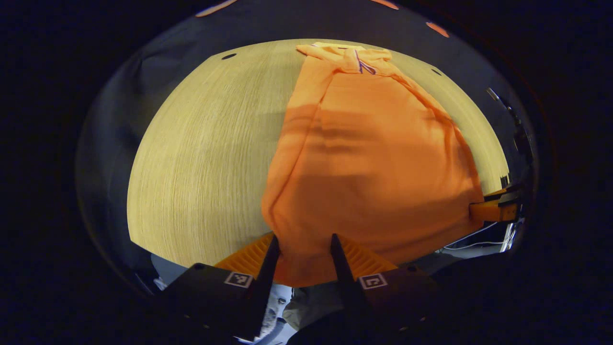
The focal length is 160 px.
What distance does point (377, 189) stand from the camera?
0.163m

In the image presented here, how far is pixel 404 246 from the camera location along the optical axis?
0.140 meters

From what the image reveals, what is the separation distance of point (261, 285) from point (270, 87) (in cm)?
30.9

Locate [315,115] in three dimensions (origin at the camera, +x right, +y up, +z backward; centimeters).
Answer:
(1.1, 9.5, -19.6)

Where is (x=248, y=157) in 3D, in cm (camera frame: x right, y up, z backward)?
(-7.5, 2.7, -18.4)

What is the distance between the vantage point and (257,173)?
0.177 metres

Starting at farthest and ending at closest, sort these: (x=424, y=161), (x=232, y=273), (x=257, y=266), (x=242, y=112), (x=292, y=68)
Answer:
1. (x=292, y=68)
2. (x=242, y=112)
3. (x=424, y=161)
4. (x=257, y=266)
5. (x=232, y=273)

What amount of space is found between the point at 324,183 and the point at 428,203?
148mm

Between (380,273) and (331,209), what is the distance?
0.095 m

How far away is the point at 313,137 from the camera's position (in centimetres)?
18.4

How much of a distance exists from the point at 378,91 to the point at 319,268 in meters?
0.326

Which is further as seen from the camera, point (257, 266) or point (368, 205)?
point (368, 205)

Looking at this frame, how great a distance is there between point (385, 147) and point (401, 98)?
0.152m

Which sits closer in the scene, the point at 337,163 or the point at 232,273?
the point at 232,273

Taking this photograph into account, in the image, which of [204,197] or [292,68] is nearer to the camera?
[204,197]

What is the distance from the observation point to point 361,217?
5.99 inches

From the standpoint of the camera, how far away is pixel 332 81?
225 millimetres

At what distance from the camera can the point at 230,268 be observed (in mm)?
78

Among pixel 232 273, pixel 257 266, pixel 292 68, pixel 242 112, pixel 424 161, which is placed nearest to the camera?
pixel 232 273

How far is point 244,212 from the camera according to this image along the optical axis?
16.3 centimetres

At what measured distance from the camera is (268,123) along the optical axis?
0.661 feet

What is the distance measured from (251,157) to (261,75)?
0.750 ft

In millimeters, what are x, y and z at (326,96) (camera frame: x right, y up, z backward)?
(31, 144, -210)
